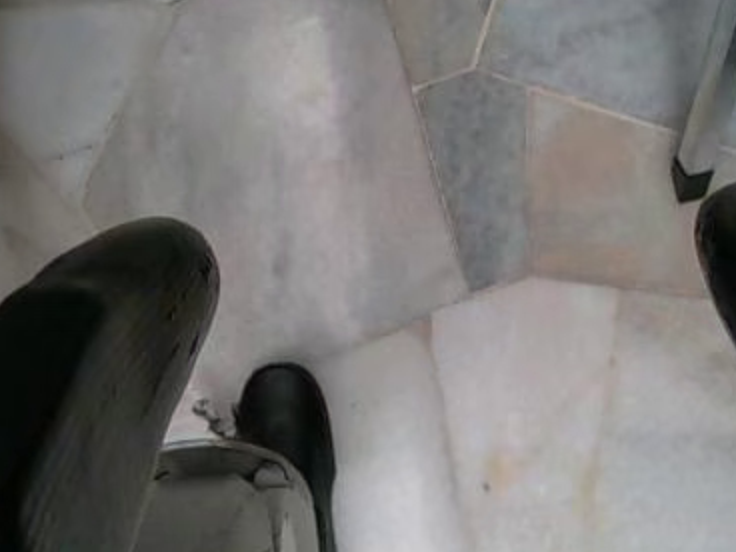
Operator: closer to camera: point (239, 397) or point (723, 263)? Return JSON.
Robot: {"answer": "point (723, 263)"}
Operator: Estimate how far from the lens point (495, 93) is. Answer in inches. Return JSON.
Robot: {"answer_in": 24.7}
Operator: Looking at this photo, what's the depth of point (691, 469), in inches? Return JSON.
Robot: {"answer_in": 24.7}
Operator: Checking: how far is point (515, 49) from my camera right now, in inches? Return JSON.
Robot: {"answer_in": 24.7}
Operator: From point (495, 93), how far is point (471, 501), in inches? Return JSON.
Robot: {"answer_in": 12.4}
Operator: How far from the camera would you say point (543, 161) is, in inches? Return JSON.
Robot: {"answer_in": 24.7}
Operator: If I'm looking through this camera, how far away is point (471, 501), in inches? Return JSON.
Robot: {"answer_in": 24.9}
